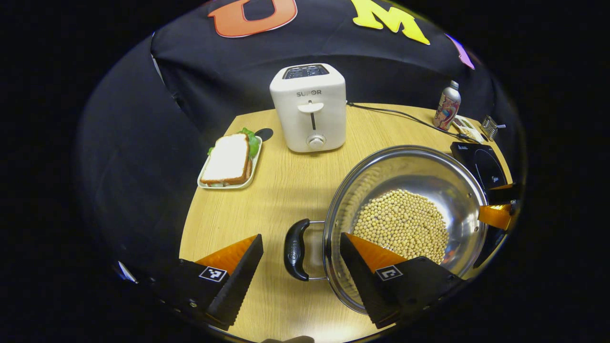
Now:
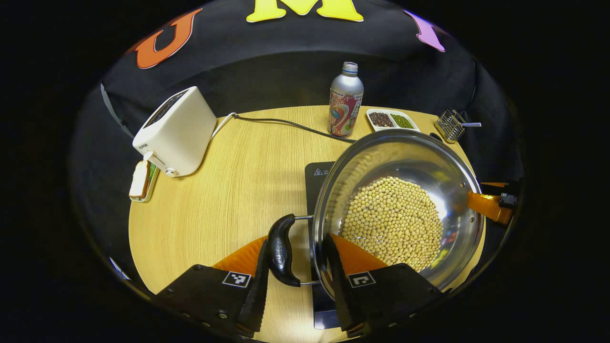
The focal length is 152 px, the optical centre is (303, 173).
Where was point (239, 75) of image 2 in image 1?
[349, 67]
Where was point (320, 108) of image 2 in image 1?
[418, 109]
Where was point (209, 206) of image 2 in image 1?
hidden
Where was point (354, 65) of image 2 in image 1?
[457, 84]
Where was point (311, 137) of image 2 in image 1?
[430, 129]
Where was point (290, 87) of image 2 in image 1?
[389, 88]
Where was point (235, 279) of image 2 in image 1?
on the gripper
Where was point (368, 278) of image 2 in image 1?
on the gripper
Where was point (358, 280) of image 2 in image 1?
on the gripper
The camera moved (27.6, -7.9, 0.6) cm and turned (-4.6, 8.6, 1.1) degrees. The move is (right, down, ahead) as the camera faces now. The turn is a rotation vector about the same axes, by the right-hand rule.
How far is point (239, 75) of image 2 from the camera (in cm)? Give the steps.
Same point in image 1: (349, 67)
Lens distortion: too large to triangulate
Depth ≈ 33.5 cm
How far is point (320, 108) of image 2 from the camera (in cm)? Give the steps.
Same point in image 1: (418, 109)
Lens distortion: too large to triangulate
Depth ≈ 38.0 cm
